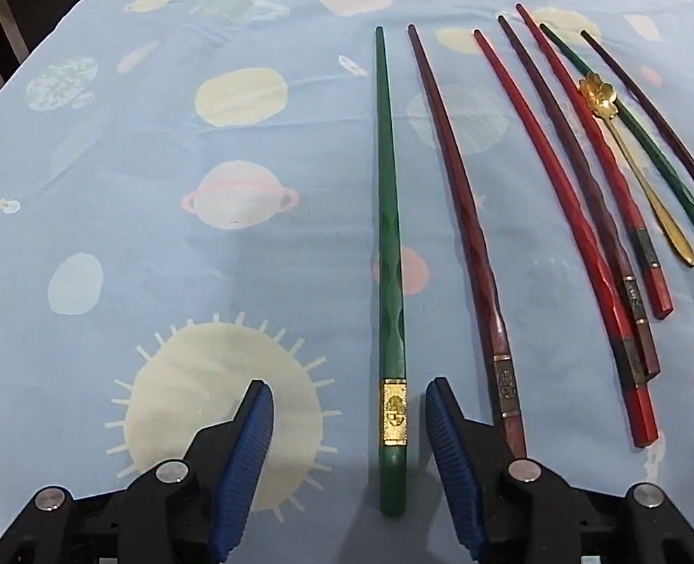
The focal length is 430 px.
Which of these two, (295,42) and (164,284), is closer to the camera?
(164,284)

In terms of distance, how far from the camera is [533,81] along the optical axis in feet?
0.672

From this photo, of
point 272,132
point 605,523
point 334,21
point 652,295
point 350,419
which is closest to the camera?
point 605,523

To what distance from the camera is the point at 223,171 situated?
167 mm

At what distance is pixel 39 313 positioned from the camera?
0.439ft

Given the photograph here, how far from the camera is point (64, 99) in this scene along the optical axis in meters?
0.195

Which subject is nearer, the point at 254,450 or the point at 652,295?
the point at 254,450

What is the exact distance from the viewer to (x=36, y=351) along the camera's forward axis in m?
0.126

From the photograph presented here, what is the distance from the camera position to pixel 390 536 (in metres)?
0.105

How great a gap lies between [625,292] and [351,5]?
0.741 ft

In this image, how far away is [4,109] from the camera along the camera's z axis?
0.630 ft

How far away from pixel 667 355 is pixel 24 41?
2.212 feet

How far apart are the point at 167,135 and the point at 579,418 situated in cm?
20.2

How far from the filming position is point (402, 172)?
16.8 centimetres

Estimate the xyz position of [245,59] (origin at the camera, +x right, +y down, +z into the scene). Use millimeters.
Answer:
(-54, -117, 203)

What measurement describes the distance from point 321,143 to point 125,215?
8.7 cm

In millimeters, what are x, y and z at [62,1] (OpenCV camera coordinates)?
(-365, -357, 372)

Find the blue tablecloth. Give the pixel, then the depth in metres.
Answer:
[136, 171], 0.167 metres
